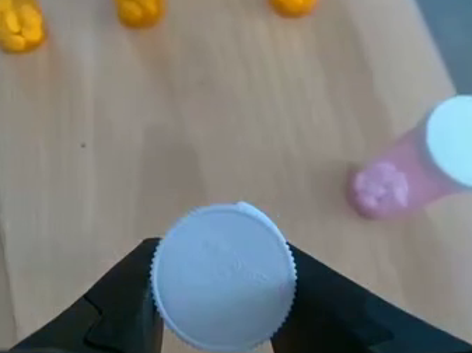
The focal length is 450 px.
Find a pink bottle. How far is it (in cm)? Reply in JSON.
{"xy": [455, 156], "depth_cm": 11.9}
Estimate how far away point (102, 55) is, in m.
0.19
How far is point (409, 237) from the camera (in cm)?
17.5
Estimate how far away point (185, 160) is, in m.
0.18
